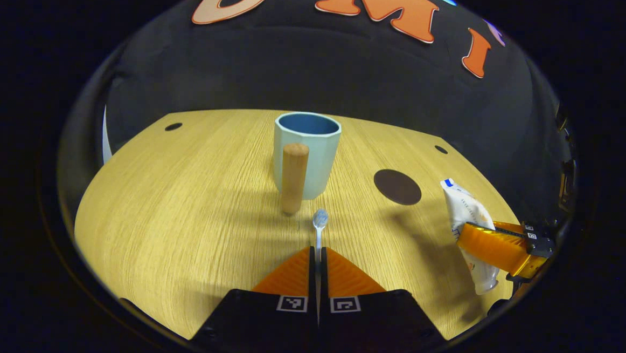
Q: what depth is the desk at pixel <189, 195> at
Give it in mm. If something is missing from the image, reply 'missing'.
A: 194 millimeters
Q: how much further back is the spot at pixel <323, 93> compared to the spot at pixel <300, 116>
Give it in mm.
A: 256 millimeters
